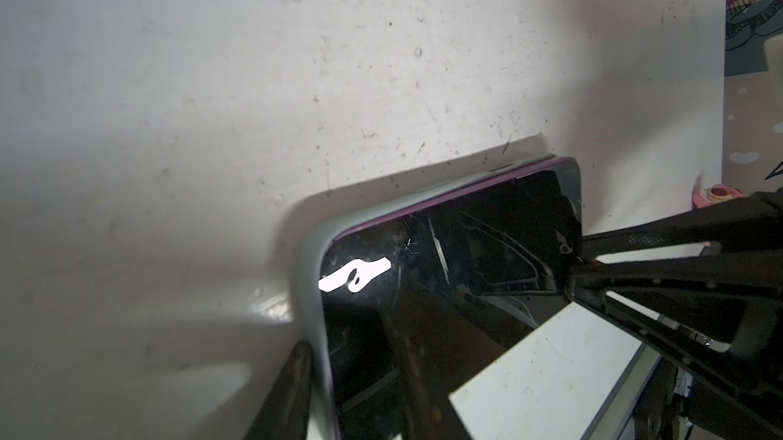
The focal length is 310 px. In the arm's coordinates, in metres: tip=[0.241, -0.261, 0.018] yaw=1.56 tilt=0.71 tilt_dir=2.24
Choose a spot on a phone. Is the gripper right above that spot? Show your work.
Phone: pixel (434, 260)
Going straight down, the gripper lands at: (350, 355)
Error right in the picture ~ 0.031 m
Error up in the picture ~ 0.023 m
Picture right, in the arm's axes = (cos(yaw), sin(yaw)) = (cos(1.56), sin(1.56)) = (0.011, 1.000)
Picture up, in the arm's axes = (-sin(yaw), cos(yaw)) = (-1.000, 0.011)
Move = error right * picture right + error up * picture up = 0.031 * (0.011, 1.000) + 0.023 * (-1.000, 0.011) = (-0.023, 0.031) m
Goal = tip + move = (0.241, -0.261) + (-0.023, 0.031) = (0.218, -0.230) m
Length of the move = sqrt((-0.023)**2 + 0.031**2) = 0.039 m
Lined up (within 0.02 m)? 0.039 >= 0.02, so no
